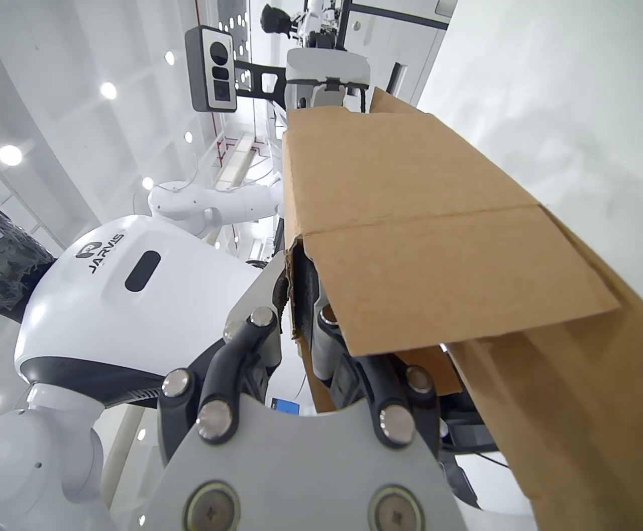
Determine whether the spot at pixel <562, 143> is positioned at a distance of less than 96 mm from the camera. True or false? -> False.
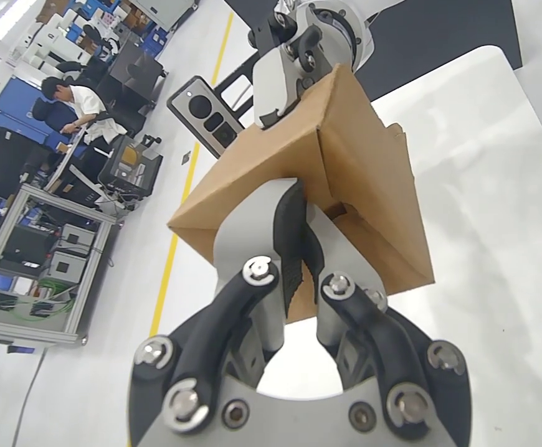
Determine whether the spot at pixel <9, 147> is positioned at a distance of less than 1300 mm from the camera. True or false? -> False.
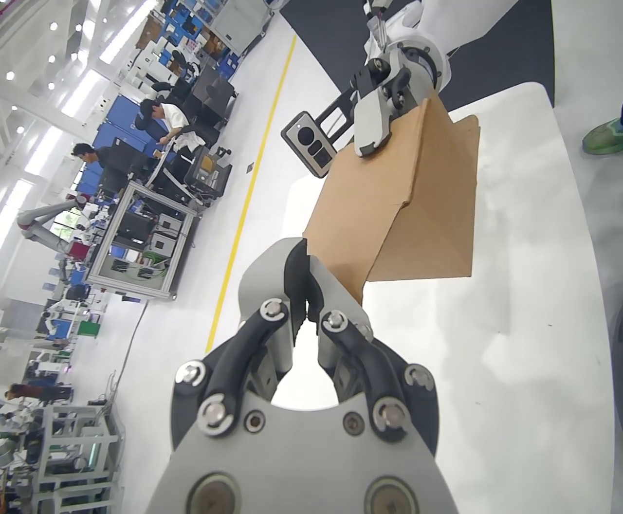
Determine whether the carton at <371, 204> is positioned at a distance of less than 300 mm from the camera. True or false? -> True.
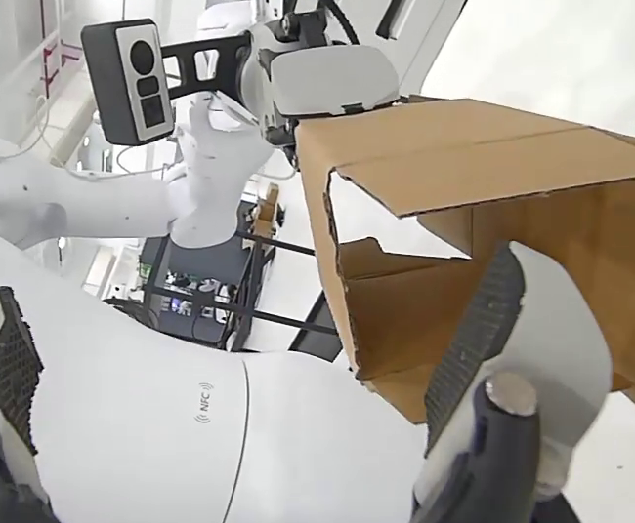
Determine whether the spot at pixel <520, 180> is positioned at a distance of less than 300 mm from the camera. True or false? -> True.
